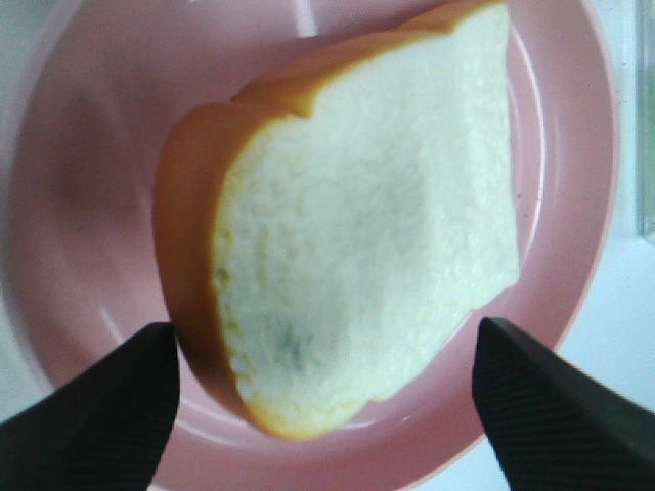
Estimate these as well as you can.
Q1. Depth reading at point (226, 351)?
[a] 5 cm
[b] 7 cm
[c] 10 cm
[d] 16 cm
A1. c

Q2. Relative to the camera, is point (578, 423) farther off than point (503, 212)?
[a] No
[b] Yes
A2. a

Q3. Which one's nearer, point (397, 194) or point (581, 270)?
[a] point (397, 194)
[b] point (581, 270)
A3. a

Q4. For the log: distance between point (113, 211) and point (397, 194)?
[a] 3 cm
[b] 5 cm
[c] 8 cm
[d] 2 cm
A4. c

